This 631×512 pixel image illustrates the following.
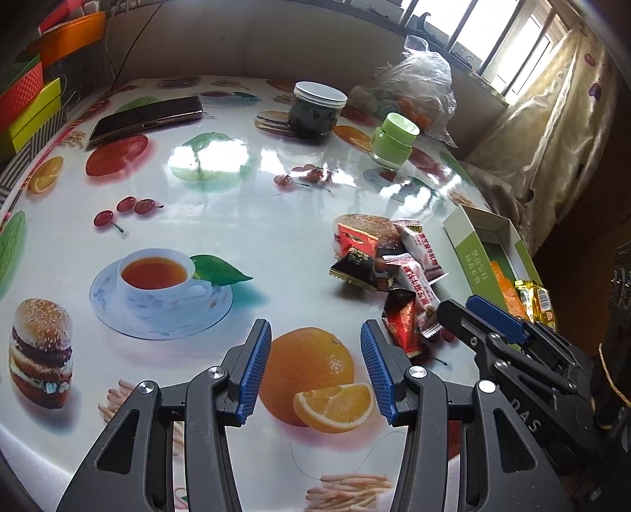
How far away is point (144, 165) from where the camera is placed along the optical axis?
0.185 metres

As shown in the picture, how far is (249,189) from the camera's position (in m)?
0.204

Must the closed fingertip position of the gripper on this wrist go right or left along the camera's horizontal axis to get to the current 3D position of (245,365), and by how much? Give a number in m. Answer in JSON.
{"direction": "left", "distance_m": 0.025}

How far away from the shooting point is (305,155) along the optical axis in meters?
0.255

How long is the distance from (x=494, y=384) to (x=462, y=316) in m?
0.072

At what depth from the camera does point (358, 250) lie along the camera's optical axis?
0.584 feet

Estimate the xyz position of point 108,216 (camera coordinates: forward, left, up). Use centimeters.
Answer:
(14.8, 17.4, 4.1)

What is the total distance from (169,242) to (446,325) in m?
0.201

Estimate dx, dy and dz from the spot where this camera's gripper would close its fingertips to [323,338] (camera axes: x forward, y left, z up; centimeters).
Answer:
(2.4, -0.7, -1.3)

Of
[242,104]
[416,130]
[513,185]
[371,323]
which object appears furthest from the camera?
[513,185]

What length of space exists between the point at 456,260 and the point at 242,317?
0.749 feet

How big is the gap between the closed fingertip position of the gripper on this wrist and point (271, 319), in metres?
0.034

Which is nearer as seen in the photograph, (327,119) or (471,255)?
(471,255)

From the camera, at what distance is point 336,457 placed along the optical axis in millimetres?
115

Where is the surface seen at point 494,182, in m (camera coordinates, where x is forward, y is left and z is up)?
(0.518, -0.513, 0.233)

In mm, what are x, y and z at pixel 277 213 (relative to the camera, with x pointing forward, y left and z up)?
(199, 30, 43)

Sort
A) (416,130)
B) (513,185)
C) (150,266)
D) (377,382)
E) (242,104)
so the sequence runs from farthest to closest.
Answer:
(513,185)
(242,104)
(416,130)
(150,266)
(377,382)

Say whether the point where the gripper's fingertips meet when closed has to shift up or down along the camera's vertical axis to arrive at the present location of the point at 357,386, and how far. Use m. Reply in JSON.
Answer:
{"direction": "down", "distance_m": 0.045}

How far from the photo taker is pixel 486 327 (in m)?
0.112

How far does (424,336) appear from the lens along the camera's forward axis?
162 mm

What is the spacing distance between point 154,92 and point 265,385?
47.0cm

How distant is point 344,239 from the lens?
0.638 feet

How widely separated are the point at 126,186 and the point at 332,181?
0.209 metres

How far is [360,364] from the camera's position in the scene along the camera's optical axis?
0.497ft

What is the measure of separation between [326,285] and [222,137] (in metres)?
0.205

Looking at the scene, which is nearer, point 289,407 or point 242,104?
point 289,407
